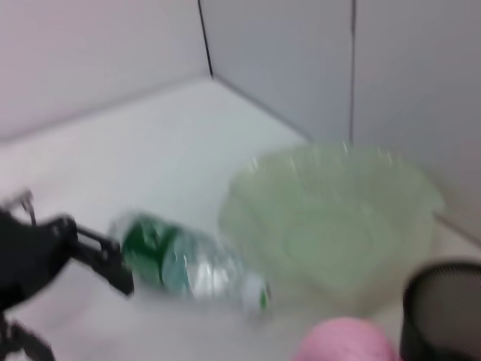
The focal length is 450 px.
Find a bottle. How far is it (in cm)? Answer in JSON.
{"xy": [177, 259], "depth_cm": 41.3}
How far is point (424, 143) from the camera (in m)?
0.468
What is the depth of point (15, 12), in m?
0.676
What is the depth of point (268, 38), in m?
0.652
